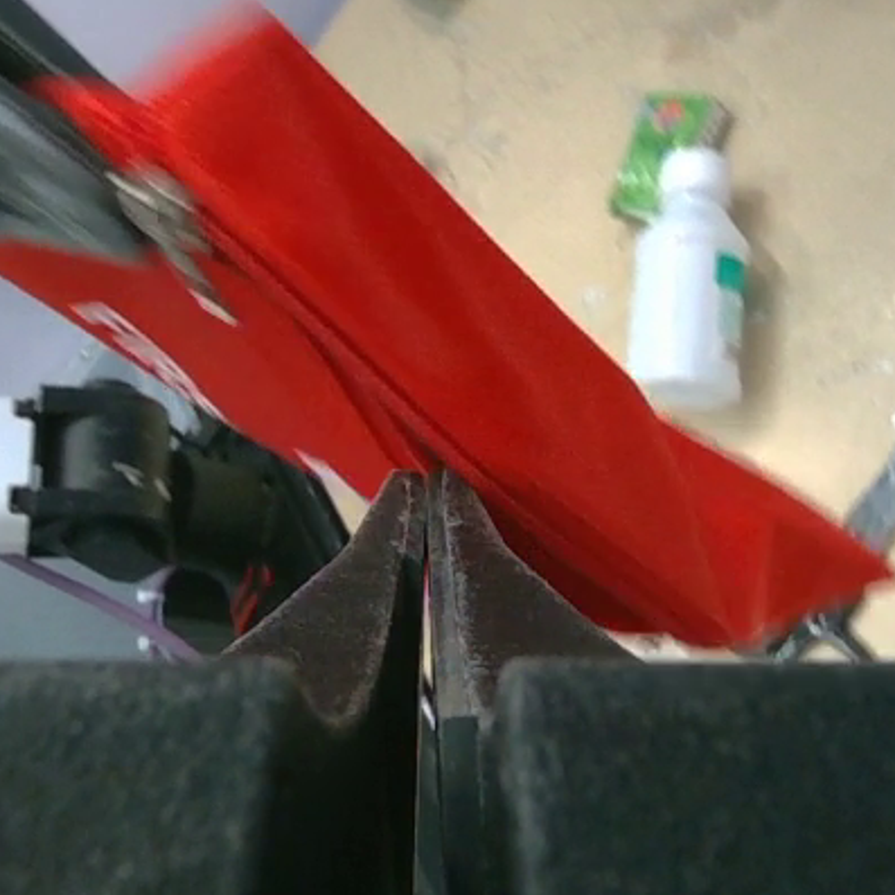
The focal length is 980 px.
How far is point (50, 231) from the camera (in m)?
0.136
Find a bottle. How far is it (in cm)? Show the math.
Position in the image: (695, 251)
Opposite edges: (634, 276), (742, 283)
Span in the image = √((742 − 634)² + (283 − 276)²) = 108 px
Actual span ≈ 4.1 cm
Depth = focal length × actual span / span in the image = 980 × 4.1 / 108 = 37.2 cm
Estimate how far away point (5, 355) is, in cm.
76.9
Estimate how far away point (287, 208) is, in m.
0.117
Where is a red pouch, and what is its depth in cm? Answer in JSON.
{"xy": [395, 359], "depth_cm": 12.6}
